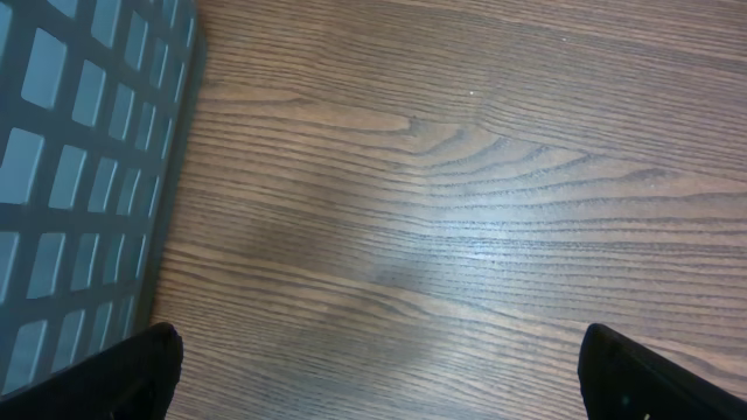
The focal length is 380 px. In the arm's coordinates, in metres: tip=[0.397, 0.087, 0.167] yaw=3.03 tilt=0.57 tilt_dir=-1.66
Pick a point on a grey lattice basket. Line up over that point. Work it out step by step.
Grey lattice basket: at (102, 57)
Where the gripper would land: (377, 287)
Error right in the picture: about -0.120 m
Error up in the picture: about 0.106 m
Picture right, in the arm's axes = (cos(yaw), sin(yaw)) = (cos(3.03), sin(3.03)) = (-0.994, 0.111)
Picture up, in the arm's axes = (-sin(yaw), cos(yaw)) = (-0.111, -0.994)
Move = error right * picture right + error up * picture up = -0.120 * (-0.994, 0.111) + 0.106 * (-0.111, -0.994) = (0.108, -0.119) m
Goal = tip + move = (0.397, 0.087) + (0.108, -0.119) = (0.505, -0.032) m
Distance to move = sqrt(0.108^2 + (-0.119)^2) = 0.161 m
Lined up to begin with (within 0.02 m)? 0.161 >= 0.02, so no
